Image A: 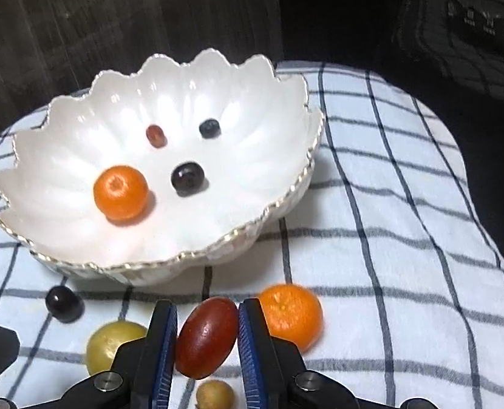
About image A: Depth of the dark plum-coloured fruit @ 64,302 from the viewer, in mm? 238mm
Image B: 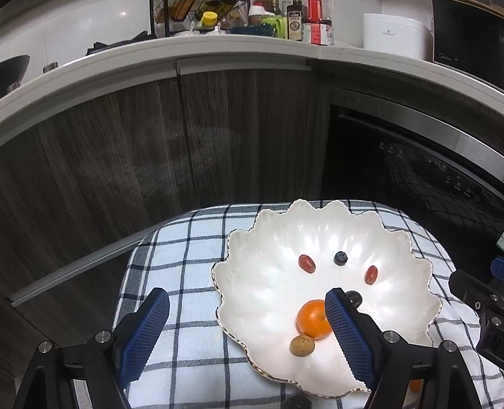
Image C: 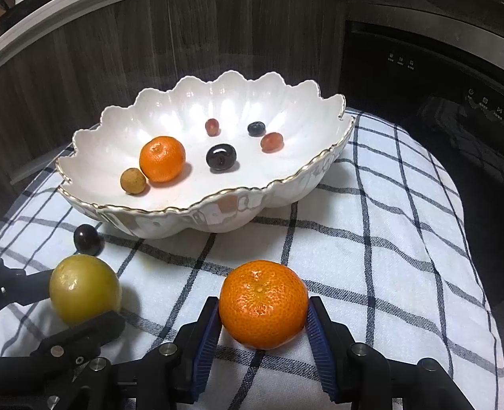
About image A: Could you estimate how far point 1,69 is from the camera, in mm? 476mm
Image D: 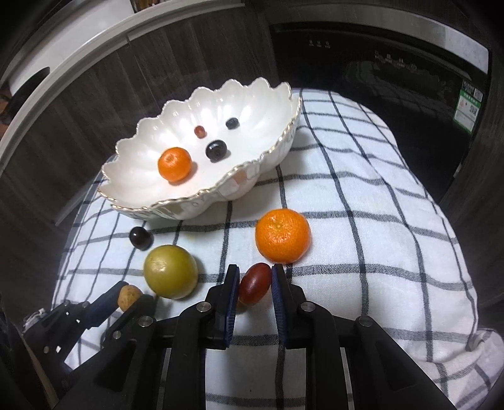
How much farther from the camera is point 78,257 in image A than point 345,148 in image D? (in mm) 44mm
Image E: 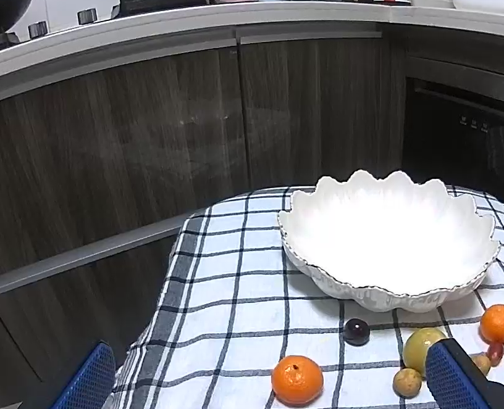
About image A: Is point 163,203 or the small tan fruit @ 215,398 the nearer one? The small tan fruit @ 215,398
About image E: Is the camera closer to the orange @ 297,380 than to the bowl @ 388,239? Yes
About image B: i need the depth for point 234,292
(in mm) 252mm
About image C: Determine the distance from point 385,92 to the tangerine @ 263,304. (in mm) 502mm
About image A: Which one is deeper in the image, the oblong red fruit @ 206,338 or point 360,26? Point 360,26
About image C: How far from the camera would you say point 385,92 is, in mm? 414mm
